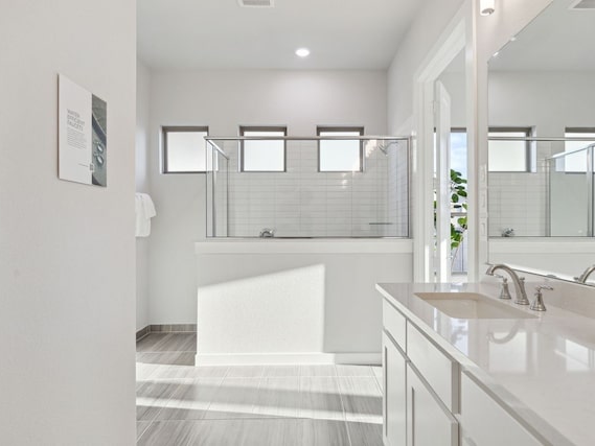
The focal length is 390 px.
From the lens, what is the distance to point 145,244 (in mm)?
4305

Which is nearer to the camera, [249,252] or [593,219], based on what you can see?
[593,219]

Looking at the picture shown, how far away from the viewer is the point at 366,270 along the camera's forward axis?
11.0ft

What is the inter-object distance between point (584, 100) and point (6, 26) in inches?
67.5

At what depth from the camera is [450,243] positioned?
9.85 feet

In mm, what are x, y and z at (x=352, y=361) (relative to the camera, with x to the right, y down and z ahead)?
(474, 1186, 3304)

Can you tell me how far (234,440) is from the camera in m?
2.18

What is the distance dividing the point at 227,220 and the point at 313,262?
1.10 m

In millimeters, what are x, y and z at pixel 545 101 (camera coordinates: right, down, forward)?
(968, -474, 1487)

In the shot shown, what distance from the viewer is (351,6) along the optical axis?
10.0 ft

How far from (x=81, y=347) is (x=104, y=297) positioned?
187 millimetres

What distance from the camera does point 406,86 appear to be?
3480 mm

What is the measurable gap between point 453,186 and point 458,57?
3.73 ft

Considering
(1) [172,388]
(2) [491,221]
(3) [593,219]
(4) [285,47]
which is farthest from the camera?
(4) [285,47]

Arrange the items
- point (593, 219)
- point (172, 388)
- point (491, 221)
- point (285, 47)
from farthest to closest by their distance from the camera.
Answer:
point (285, 47), point (172, 388), point (491, 221), point (593, 219)

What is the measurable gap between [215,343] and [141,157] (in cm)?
212

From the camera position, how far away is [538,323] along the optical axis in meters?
1.17

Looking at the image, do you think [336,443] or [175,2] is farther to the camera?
[175,2]

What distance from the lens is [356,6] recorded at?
3.05 metres

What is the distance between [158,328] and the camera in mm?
4411

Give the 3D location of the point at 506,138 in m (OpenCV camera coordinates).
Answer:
(0.94, -0.38, 1.71)

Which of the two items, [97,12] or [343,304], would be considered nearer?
[97,12]

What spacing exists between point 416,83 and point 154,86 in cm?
290
